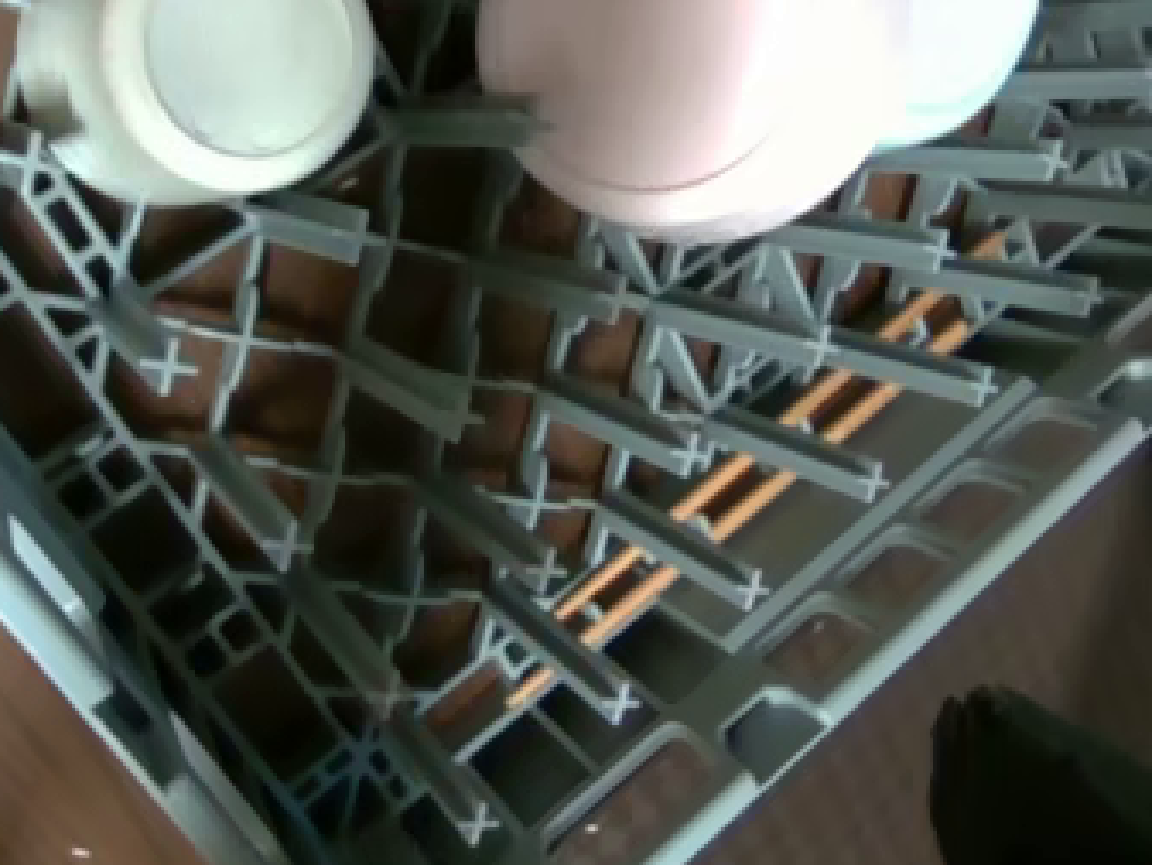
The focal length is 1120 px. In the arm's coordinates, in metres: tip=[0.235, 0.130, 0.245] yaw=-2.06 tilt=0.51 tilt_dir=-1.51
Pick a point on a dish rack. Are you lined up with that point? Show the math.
Dish rack: at (463, 504)
Where the gripper would land: (42, 321)
Error right in the image ≈ 0.125 m
Error up in the image ≈ -0.065 m
Image right, in the arm's axes = (cos(yaw), sin(yaw)) = (cos(-2.06), sin(-2.06)) = (-0.470, -0.883)
Image up, in the arm's axes = (-sin(yaw), cos(yaw)) = (0.883, -0.470)
Move = error right × image right + error up × image up = 0.125 × (-0.470, -0.883) + (-0.065) × (0.883, -0.470) = (-0.116, -0.080) m
Target = tip + move = (0.235, 0.130) + (-0.116, -0.080) = (0.119, 0.050) m
Distance to move = √((-0.116)² + (-0.080)²) = 0.141 m
Lined up (within 0.02 m)? 0.141 ≥ 0.02, so no
